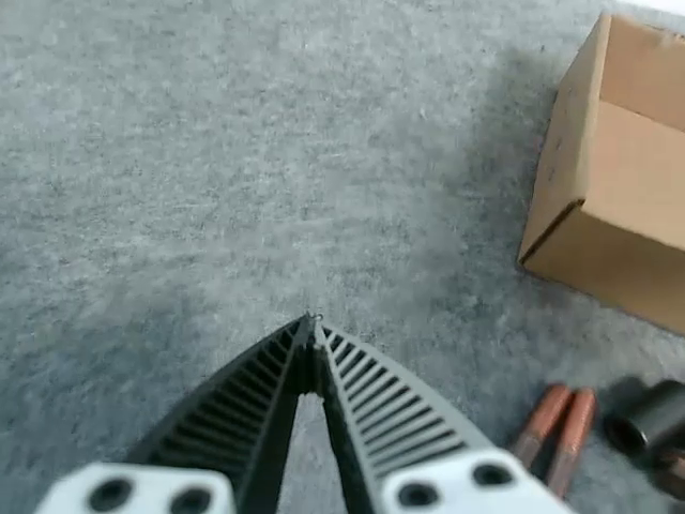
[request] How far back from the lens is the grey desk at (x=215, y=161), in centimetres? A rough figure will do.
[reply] 24 centimetres.
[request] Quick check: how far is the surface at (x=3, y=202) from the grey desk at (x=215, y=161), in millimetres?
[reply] 95 millimetres.
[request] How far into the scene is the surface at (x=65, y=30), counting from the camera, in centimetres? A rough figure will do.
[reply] 28 centimetres.
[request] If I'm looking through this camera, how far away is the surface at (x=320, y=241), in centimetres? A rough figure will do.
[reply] 23 centimetres.
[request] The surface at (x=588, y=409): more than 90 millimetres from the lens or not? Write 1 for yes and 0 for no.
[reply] 1
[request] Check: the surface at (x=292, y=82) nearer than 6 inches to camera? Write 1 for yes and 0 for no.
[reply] 0
